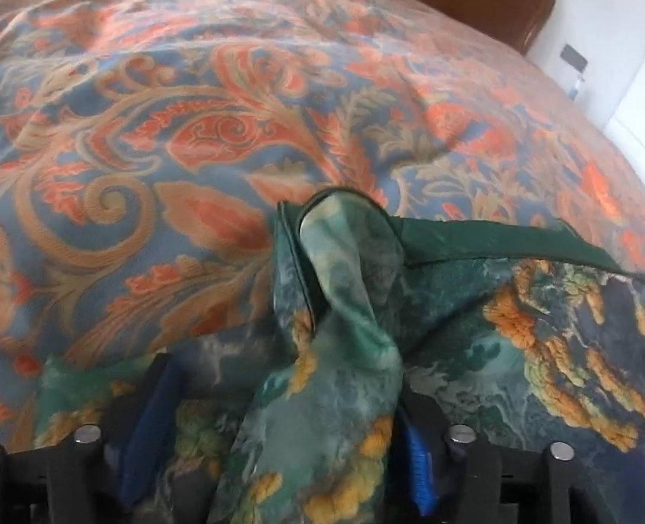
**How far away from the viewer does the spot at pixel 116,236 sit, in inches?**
around 4.4 in

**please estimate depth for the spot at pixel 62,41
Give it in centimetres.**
around 18.1 cm

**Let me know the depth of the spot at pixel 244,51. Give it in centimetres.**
around 20.8 cm

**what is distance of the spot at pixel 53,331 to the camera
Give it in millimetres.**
around 91 mm

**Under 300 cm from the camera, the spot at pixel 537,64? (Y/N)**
Y

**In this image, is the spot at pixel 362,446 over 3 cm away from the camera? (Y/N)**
Y

